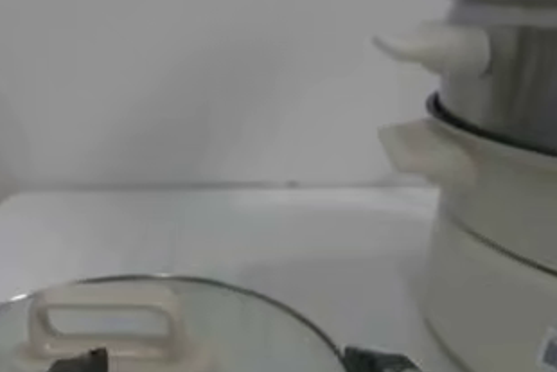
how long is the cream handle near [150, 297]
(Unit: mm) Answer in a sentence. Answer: Based on the photo, the length of the cream handle near [150, 297] is estimated at 90 millimeters.
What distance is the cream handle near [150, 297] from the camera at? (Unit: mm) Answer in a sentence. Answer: Measured from the camera, the cream handle near [150, 297] is 318 millimeters away.
